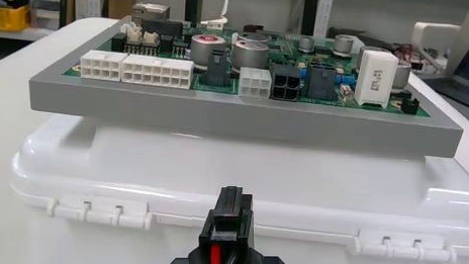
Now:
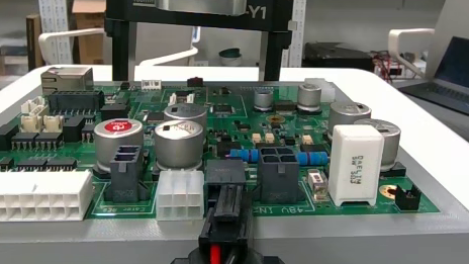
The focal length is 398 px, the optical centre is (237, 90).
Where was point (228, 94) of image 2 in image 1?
[277, 39]
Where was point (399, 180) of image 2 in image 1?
[406, 98]
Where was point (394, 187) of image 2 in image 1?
[401, 102]
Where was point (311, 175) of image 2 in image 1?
[343, 86]
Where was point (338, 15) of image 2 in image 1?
[365, 3]
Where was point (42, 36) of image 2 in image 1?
out of view
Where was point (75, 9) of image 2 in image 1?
out of view
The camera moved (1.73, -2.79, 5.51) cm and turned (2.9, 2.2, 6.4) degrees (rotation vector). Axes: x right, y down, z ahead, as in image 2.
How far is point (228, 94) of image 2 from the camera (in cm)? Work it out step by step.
In image 1: (277, 39)
Lens distortion: small
With the camera's turn undone = (277, 39) rotated by (-2.9, -2.2, -6.4) degrees = (257, 56)
Disparity in y = 56 - 94 = -38 px
Pixels from centre = 56 - 90 = -34 px
Depth = (focal length * move down - pixels from centre * move ahead) / disparity = (398 * (-2.79) - (-34) * 5.51) / (-38) = (-1110.42 - (-187.34)) / (-38) = -923.08 / (-38) = 24.3 cm
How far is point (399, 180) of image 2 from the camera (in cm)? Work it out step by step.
In image 1: (406, 98)
Lens distortion: small
With the camera's turn undone = (406, 98) rotated by (-2.9, -2.2, -6.4) degrees = (389, 100)
Disparity in y = 100 - 180 = -80 px
Pixels from centre = 100 - 90 = 10 px
Depth = (focal length * move down - pixels from centre * move ahead) / disparity = (398 * (-2.79) - 10 * 5.51) / (-80) = (-1110.42 - 55.1) / (-80) = -1165.52 / (-80) = 14.6 cm
